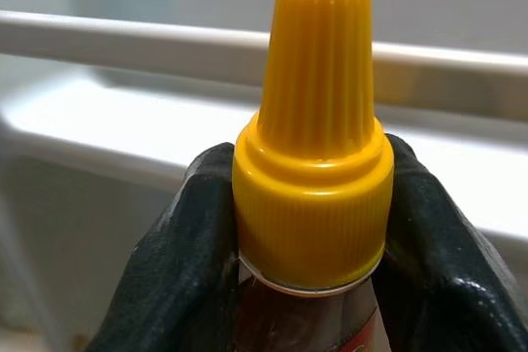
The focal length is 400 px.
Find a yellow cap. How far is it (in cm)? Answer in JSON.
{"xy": [312, 178], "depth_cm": 5.9}
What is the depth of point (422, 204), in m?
0.066
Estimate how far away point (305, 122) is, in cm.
5.9
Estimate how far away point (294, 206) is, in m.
0.060
